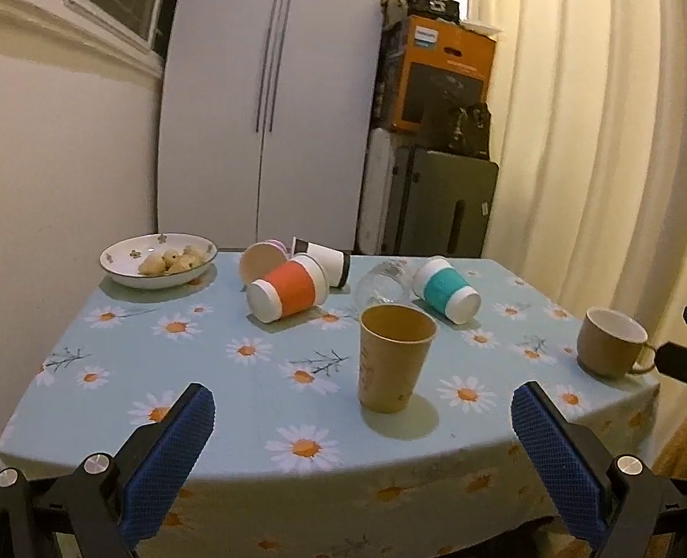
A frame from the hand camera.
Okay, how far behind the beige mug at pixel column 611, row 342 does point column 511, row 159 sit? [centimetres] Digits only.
98.3
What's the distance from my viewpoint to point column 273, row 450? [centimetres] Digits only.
28.0
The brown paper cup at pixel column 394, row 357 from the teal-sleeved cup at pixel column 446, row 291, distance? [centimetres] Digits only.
24.0
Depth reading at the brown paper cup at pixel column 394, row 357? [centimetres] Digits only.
30.6
